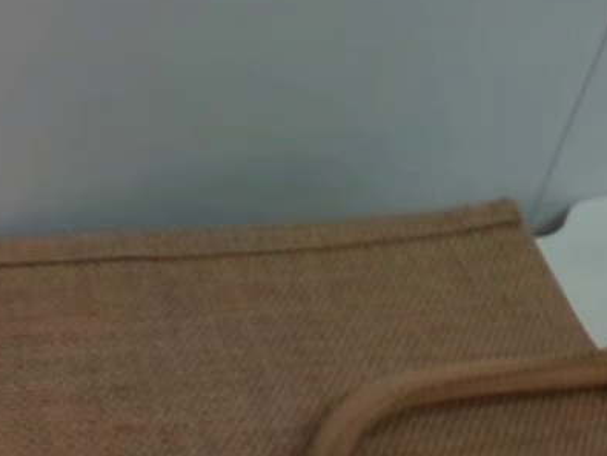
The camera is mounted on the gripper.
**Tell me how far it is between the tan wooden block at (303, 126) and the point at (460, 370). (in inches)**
Not in the image

**Please give distance of the point at (394, 337) from the point at (166, 115). (in inches)**
4.8 inches

**Compare the depth of the point at (457, 226) and the point at (34, 415); which is closer to the camera?**
The point at (34, 415)

**closer to camera: the handbag at (218, 369) or the point at (212, 140)?**
The handbag at (218, 369)

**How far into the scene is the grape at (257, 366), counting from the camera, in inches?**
Grape not found

